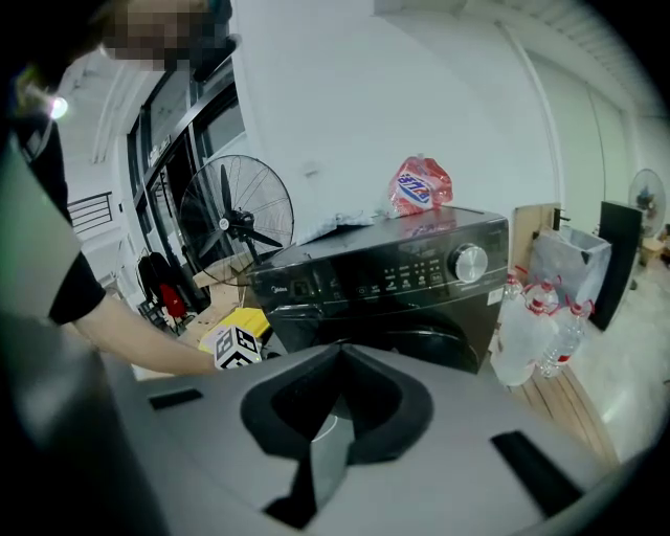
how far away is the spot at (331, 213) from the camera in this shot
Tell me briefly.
Relative to the camera, the spot at (331, 213) sits at a depth of 1016 mm.
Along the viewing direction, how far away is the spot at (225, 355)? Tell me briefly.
The estimated depth of the spot at (225, 355) from the camera is 219 mm.
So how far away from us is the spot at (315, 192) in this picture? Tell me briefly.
In camera coordinates, the spot at (315, 192) has a depth of 979 mm.
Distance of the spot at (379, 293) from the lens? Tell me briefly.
The range from the camera to the spot at (379, 293) is 288 mm.
